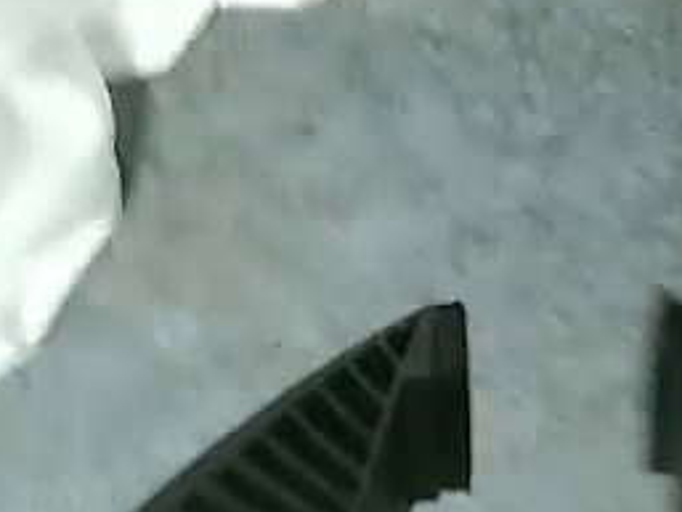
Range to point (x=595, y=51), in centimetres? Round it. 22 centimetres
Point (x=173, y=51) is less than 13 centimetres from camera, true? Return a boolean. false
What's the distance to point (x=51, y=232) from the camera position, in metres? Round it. 0.26 metres
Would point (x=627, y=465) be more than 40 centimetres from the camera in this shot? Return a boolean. false
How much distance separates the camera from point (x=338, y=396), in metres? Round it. 0.12 metres
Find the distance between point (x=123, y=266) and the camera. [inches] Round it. 10 inches
